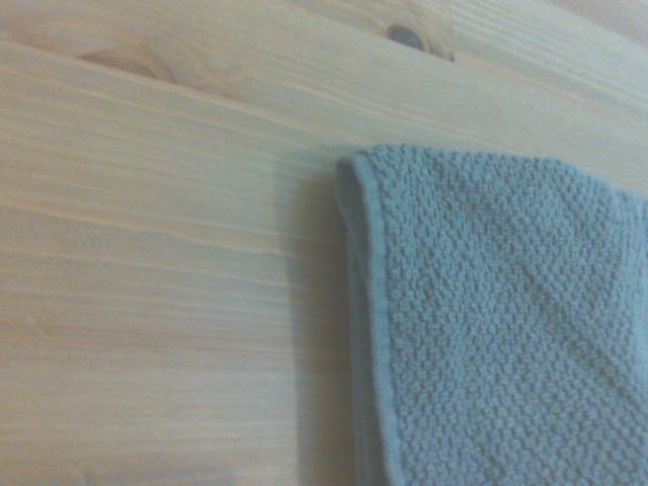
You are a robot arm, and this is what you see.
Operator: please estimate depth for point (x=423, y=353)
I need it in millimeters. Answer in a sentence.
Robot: The depth is 199 mm.
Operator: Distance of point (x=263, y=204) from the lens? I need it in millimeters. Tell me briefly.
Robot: 210 mm or so.
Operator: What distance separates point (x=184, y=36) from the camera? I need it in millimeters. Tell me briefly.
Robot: Somewhere near 209 mm.
